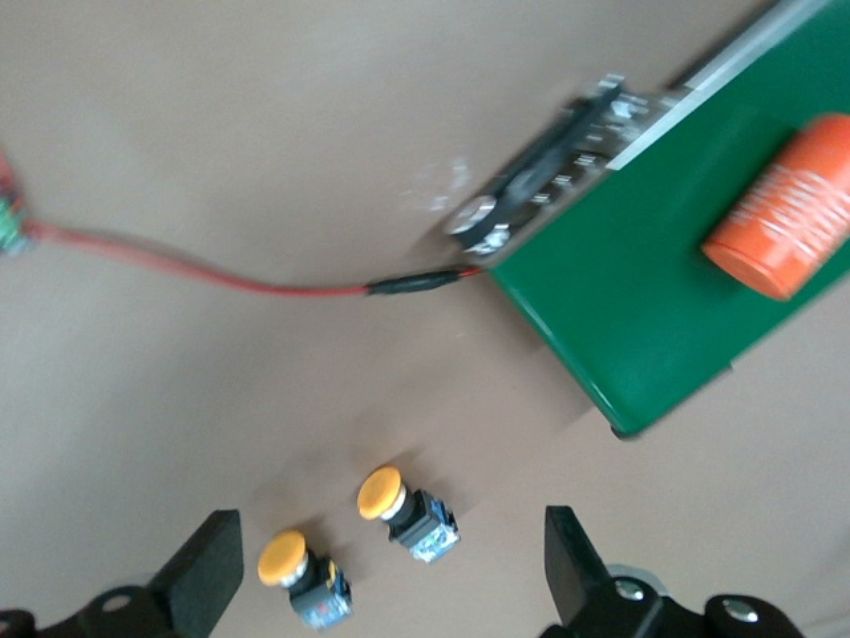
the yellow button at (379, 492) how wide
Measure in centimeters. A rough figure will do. 4 cm
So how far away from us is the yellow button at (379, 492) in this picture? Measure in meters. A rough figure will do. 0.36 m
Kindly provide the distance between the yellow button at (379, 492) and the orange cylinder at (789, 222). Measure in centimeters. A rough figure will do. 29 cm
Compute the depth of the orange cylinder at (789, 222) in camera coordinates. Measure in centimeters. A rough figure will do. 25 cm
